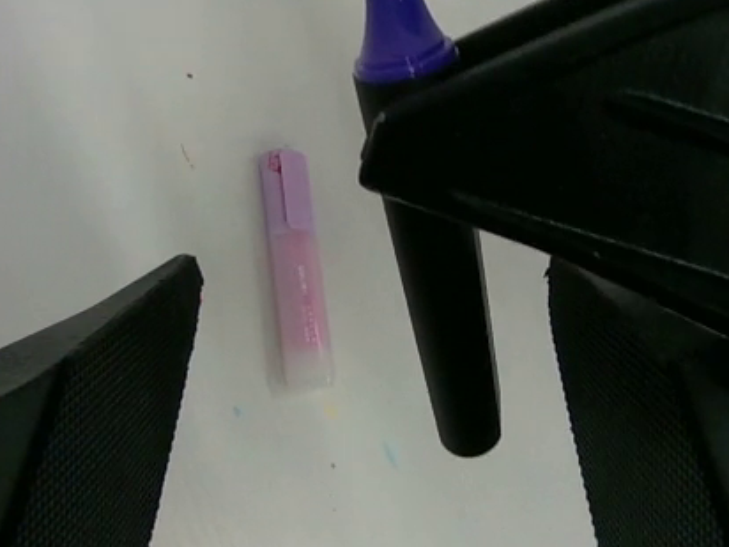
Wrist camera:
Q1. Please report the left/right offset of the purple-tipped marker near (407, 55) from the gripper. Give it in cm.
A1. 0.6 cm right

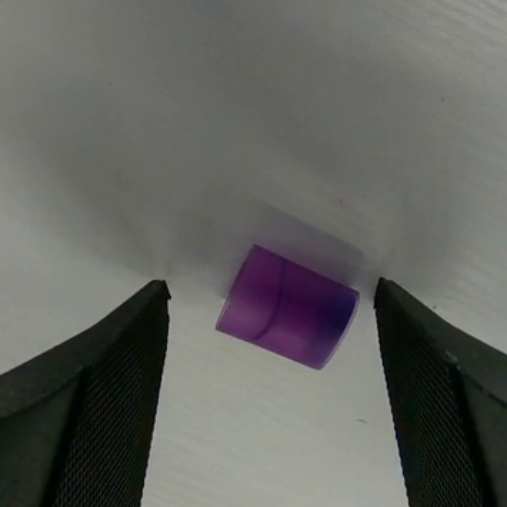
Q2. Please report the left/right offset of the stubby purple pen cap from the gripper. Give it in cm.
A2. 0.5 cm right

